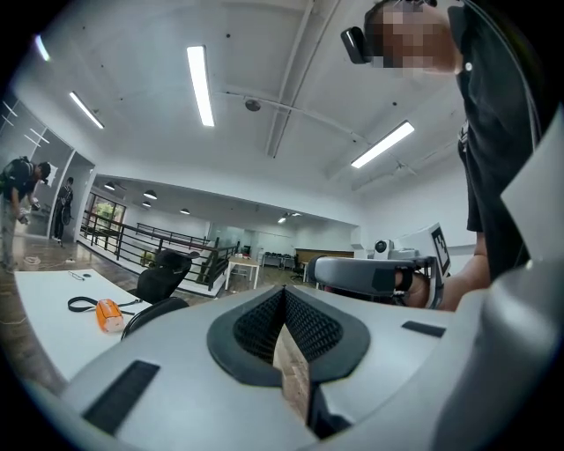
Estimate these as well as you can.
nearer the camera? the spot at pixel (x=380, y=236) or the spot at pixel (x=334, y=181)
spot at pixel (x=380, y=236)

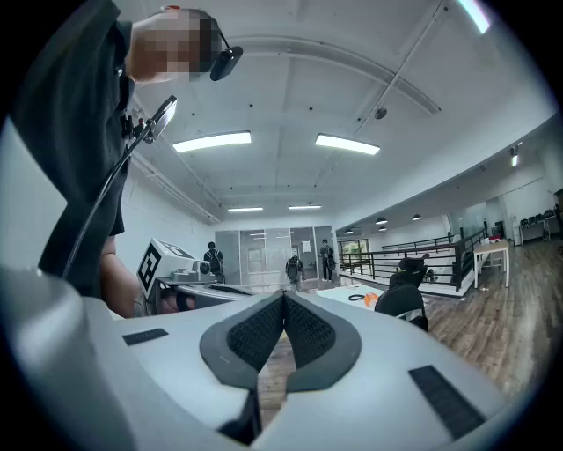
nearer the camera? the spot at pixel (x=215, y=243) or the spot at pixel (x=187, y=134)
spot at pixel (x=187, y=134)

